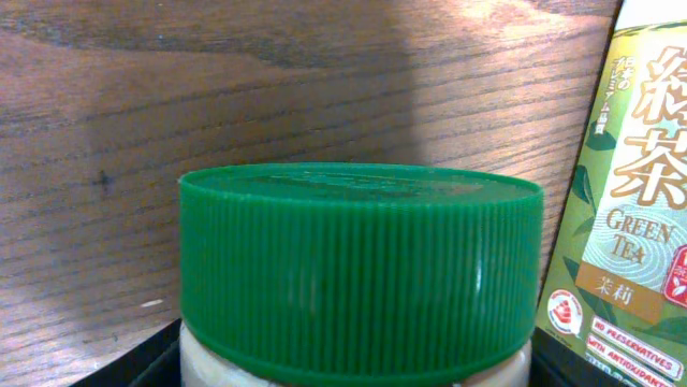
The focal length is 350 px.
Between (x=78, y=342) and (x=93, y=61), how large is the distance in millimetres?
73

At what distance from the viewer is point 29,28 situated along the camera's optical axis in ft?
0.257

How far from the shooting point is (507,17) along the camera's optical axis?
10.7cm

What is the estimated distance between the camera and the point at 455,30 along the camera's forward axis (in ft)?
0.340

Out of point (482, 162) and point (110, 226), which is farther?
point (482, 162)

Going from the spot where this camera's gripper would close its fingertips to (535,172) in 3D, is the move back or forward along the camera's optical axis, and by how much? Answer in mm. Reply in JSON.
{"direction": "forward", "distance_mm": 25}

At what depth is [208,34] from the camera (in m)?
0.088

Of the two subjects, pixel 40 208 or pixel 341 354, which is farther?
pixel 40 208

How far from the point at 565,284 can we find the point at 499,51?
0.082 metres

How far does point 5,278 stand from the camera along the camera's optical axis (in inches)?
3.40

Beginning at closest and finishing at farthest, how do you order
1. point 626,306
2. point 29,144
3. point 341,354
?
1. point 341,354
2. point 29,144
3. point 626,306

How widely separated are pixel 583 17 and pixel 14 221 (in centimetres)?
17.4

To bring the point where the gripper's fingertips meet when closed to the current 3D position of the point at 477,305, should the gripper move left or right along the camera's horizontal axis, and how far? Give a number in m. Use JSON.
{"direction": "right", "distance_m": 0.021}

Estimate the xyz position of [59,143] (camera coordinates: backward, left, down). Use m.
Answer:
(-0.084, 0.070, -0.012)

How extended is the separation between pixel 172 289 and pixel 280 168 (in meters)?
0.046

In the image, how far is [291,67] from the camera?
0.094m

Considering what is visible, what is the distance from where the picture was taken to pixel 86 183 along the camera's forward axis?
0.087 metres

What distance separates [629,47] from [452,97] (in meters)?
0.060

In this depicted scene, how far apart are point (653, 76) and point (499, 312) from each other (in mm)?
98

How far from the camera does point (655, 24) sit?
0.104 meters

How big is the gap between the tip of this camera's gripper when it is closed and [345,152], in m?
0.047

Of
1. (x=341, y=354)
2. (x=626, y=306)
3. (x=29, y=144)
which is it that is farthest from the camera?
(x=626, y=306)

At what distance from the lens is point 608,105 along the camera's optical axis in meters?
0.114

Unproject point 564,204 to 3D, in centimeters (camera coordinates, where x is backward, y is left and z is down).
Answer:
(-12.6, -7.9, 0.4)

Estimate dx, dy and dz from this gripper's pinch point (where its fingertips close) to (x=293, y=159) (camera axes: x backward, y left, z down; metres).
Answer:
(-0.004, 0.014, -0.044)

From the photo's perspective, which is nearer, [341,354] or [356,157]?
[341,354]

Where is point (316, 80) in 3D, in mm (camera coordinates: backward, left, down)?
(-96, 8, -32)
